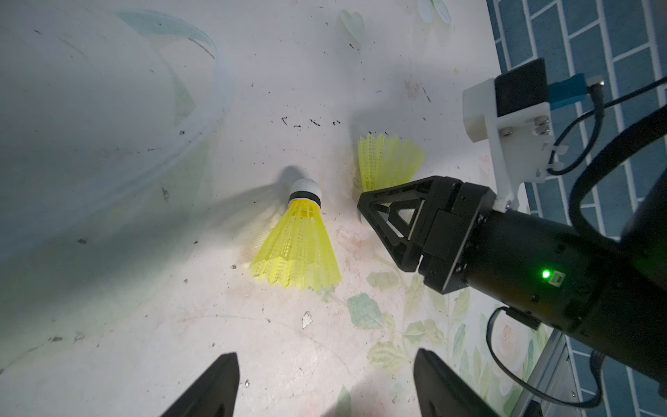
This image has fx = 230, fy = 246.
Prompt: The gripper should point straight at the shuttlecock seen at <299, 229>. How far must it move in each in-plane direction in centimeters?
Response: left 1.8 / up 1.1

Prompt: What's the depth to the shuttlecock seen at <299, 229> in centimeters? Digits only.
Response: 16.0

